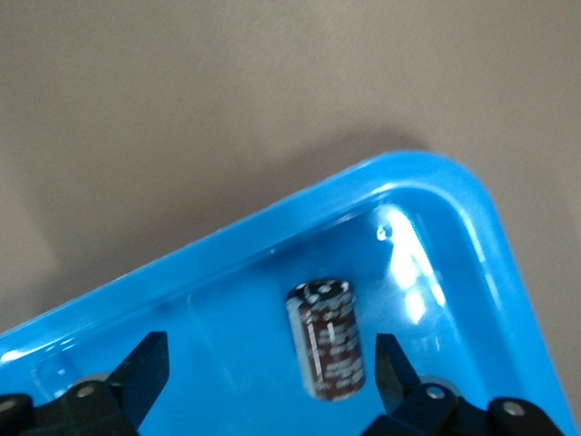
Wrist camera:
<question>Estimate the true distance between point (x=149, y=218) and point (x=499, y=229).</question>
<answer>5.9 inches</answer>
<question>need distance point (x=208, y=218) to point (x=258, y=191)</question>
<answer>1.1 inches</answer>
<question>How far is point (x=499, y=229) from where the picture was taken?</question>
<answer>5.1 inches</answer>
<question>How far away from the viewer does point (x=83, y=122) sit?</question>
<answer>6.2 inches</answer>
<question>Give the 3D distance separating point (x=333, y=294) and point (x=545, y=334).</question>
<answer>4.5 inches</answer>
